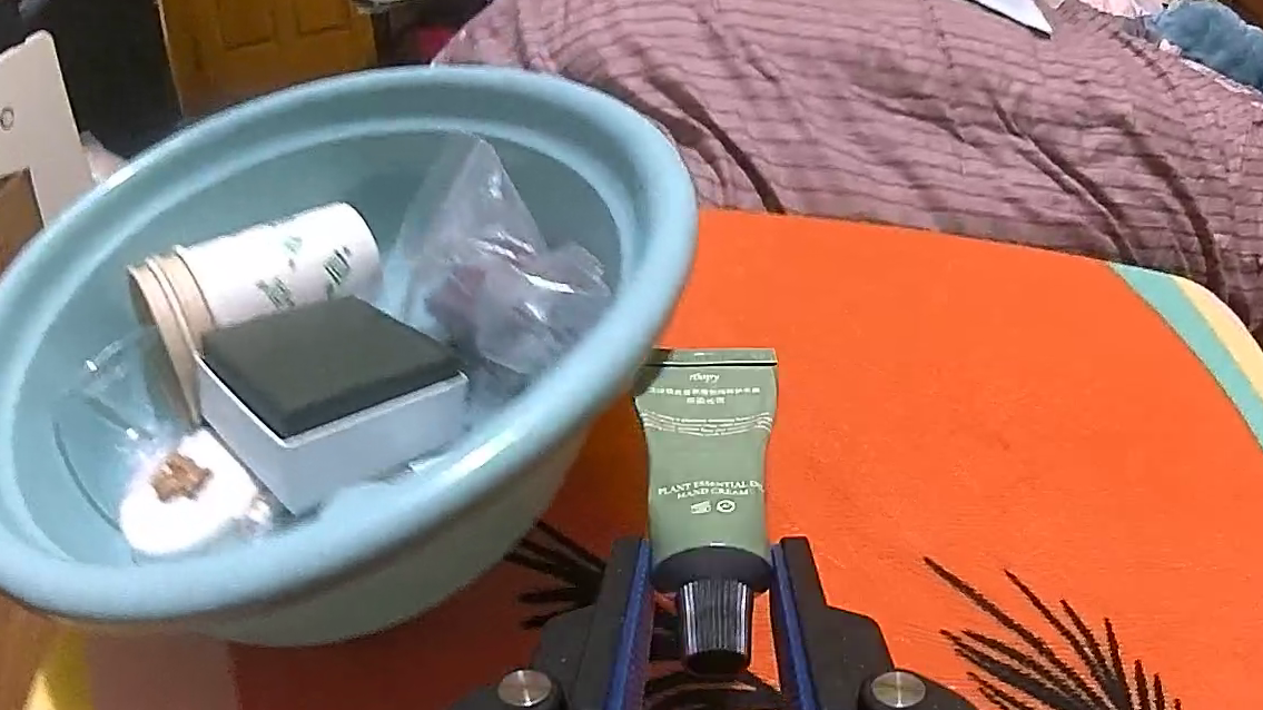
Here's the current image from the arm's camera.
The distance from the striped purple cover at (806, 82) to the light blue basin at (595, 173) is 35.8 cm.
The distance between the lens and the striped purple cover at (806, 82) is 52.3 cm.
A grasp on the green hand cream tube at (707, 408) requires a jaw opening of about 2.1 cm.
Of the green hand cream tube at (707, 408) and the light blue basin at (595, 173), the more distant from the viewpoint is the light blue basin.
